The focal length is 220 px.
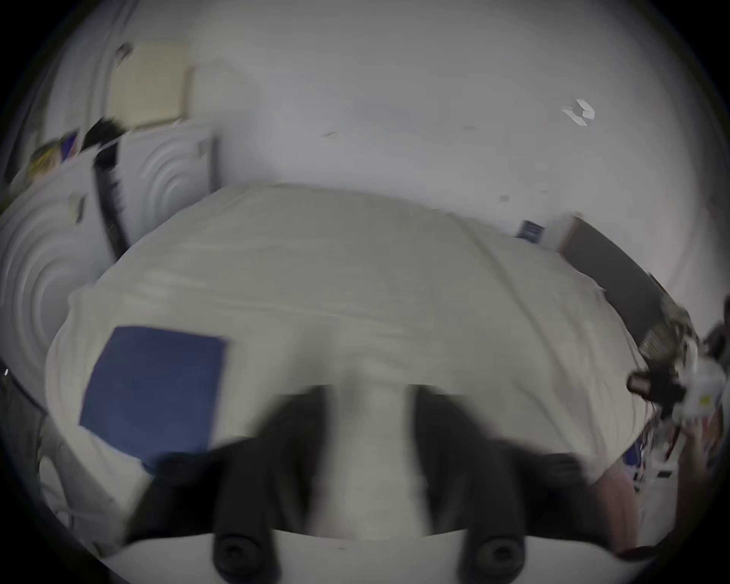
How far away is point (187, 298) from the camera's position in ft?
1.056

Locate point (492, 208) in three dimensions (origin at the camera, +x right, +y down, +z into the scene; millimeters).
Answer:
(730, -483, 1045)

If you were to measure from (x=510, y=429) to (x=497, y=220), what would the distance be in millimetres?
1205

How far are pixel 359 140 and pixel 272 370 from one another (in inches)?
40.60

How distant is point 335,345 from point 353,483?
0.197 metres

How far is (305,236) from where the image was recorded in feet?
1.866

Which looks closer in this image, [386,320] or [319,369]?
[319,369]

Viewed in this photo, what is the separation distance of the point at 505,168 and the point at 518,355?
41.93 inches

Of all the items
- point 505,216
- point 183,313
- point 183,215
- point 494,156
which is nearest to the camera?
point 183,313

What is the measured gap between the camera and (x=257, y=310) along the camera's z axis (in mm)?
337

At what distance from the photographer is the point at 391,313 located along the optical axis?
0.392 m

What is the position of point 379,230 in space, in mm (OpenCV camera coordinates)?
(45, -200, 678)

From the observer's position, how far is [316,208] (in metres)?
0.755

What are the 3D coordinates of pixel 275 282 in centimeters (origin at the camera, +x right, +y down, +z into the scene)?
(-17.4, -2.0, 39.9)

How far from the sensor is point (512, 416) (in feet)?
0.839

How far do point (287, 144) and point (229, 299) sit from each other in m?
0.925

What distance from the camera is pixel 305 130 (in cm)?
83.0

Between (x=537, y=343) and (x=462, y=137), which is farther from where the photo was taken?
(x=462, y=137)

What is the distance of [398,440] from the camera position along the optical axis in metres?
0.198

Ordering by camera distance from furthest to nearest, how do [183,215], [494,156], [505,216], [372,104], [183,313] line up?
[505,216]
[494,156]
[372,104]
[183,215]
[183,313]

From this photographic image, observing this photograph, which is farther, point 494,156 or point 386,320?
point 494,156

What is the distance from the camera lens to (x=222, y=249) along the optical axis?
18.00 inches

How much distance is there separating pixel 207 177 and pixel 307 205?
2.355 feet
